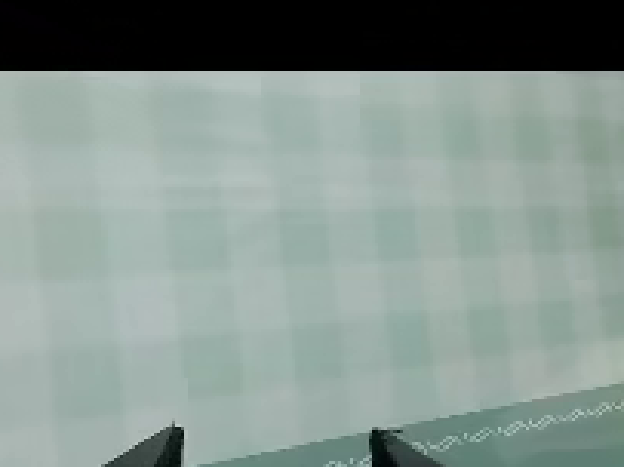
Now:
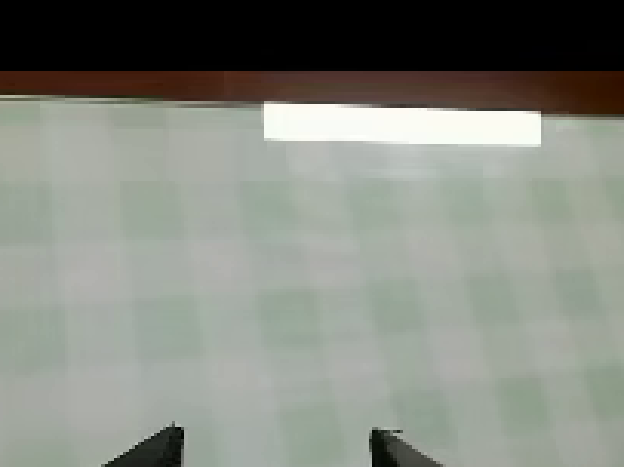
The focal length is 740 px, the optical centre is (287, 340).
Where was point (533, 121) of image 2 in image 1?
out of view
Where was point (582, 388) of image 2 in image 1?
[452, 224]
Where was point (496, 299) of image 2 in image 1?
[384, 129]
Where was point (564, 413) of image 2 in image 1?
[432, 244]
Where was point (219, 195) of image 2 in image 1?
out of view
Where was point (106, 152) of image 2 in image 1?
out of view
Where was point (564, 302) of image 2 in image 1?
[446, 141]
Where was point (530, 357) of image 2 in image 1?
[408, 189]
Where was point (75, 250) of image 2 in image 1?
out of view
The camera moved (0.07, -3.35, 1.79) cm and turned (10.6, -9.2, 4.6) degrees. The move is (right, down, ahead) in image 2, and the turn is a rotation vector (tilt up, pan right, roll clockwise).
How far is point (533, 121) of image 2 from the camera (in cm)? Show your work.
In image 1: out of view, so can't triangulate
Depth by eye ≈ 58.7 cm
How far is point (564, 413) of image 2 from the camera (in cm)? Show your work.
In image 1: (432, 244)
Lens distortion: small
Corrected for the turn = (432, 244) rotated by (-10.6, 9.2, -4.6) degrees = (556, 364)
Shift in y = 364 - 413 = -49 px
Pixels from centre = 364 - 340 = 24 px
Depth = (focal length * move down - pixels from centre * move ahead) / shift = (740 * (-3.35) - 24 * 1.79) / (-49) = (-2479 - 42.96) / (-49) = -2521.96 / (-49) = 51.5 cm
